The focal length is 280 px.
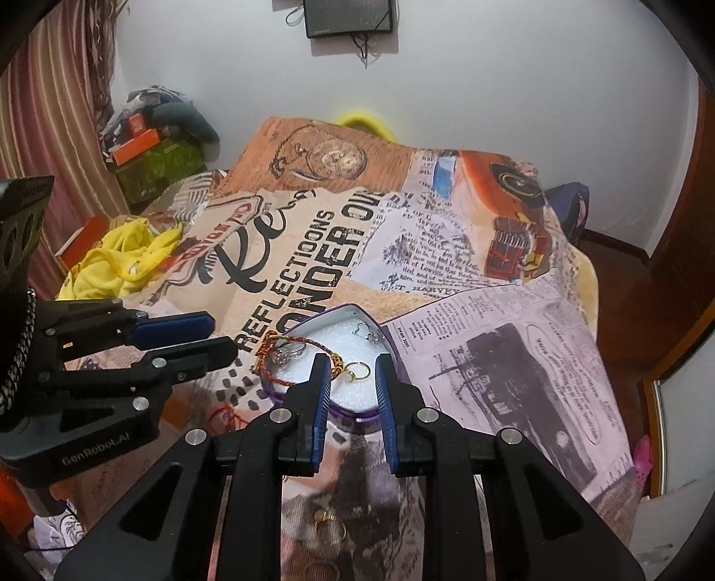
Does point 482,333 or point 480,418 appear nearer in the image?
point 480,418

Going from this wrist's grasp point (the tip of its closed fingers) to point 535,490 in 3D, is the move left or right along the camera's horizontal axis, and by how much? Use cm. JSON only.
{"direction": "right", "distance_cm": 4.7}

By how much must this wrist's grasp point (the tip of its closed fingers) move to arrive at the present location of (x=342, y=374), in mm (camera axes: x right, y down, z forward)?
(-5, 19, 62)

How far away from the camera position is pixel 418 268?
0.302 m

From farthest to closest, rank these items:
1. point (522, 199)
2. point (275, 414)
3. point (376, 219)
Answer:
point (522, 199)
point (376, 219)
point (275, 414)

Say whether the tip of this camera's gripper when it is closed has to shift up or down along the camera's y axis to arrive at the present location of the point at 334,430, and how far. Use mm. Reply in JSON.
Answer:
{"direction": "down", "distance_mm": 59}

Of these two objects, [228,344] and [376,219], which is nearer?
[228,344]

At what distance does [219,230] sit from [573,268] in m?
0.583

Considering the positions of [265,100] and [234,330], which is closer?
[234,330]

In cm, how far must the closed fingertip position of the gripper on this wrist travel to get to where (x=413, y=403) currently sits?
4.6

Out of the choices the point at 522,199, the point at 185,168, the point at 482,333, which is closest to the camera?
the point at 482,333

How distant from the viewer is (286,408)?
80mm

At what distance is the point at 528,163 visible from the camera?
559 mm

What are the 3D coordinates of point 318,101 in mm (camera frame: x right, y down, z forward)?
(-153, -992, 1150)

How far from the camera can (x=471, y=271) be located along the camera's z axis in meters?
0.310

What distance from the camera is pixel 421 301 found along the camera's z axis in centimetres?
26.2

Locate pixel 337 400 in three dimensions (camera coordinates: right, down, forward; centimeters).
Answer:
(-0.7, 6.8, 17.0)

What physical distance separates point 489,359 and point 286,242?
0.262 metres

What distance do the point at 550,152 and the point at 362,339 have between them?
1493mm

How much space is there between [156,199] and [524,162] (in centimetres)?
139.2

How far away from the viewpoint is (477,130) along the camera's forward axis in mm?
1065

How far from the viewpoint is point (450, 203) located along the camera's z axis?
499 millimetres

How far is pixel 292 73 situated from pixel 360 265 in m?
1.360

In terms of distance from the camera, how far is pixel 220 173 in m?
0.891

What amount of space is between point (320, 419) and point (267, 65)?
1.608 m

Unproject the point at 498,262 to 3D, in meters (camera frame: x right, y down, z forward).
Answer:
(0.197, -0.043, 0.322)

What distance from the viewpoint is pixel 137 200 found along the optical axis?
4.206 ft
